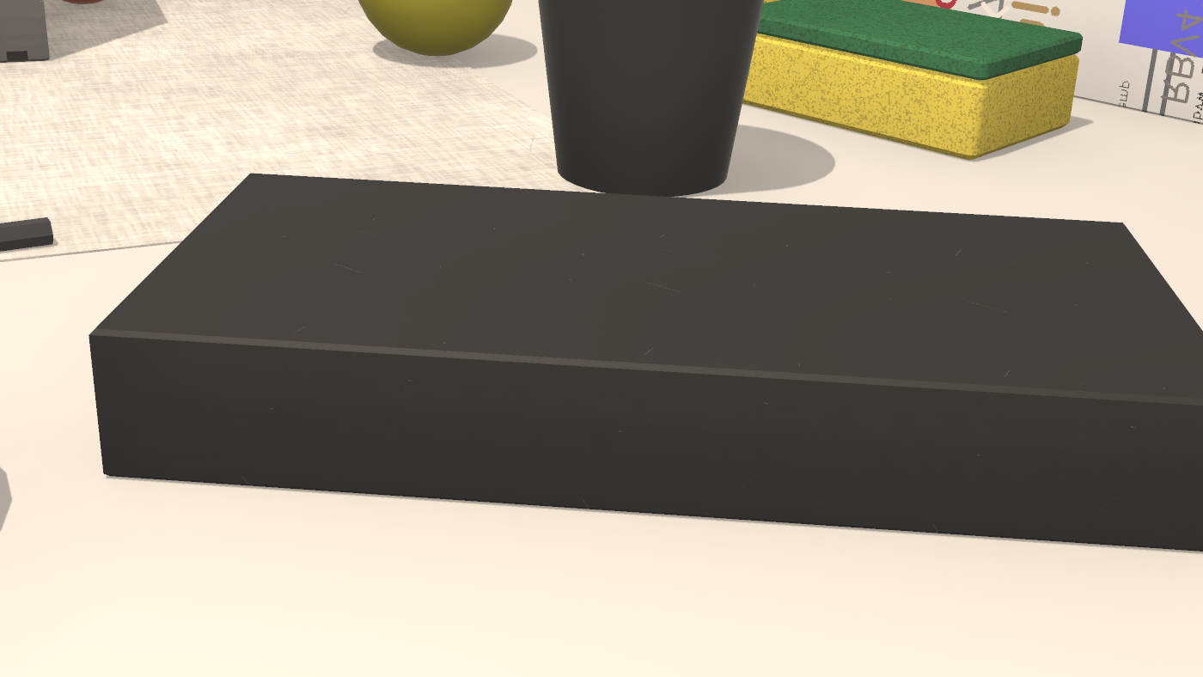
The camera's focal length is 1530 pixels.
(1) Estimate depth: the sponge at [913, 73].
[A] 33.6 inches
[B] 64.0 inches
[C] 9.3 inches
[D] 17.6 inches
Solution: [D]
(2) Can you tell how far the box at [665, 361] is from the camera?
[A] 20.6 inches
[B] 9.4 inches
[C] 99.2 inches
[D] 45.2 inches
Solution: [B]
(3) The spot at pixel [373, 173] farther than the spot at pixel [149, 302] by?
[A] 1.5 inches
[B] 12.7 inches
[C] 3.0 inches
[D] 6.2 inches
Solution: [D]
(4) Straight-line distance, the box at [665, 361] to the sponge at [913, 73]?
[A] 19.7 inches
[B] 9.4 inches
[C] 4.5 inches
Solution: [B]
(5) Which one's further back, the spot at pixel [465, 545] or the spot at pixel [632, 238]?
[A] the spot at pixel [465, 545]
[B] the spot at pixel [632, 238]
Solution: [B]
